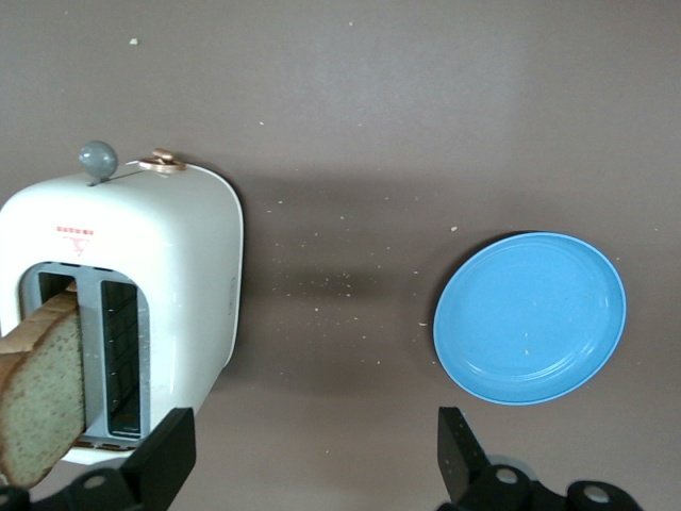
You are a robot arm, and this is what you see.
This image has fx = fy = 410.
Considering only the image's vertical axis, the way the bread lies from the toaster is down.
To place the blue plate seen at 530,314 at the toaster, the robot would have to move it horizontally to the left in the image.
to line up with the gripper, the bread should go in the frame to the right.
the depth move for the blue plate seen at 530,314 to reach the toaster, relative to the camera, is closer
In terms of distance from the viewer, the blue plate seen at 530,314 is, compared with the bread, farther.
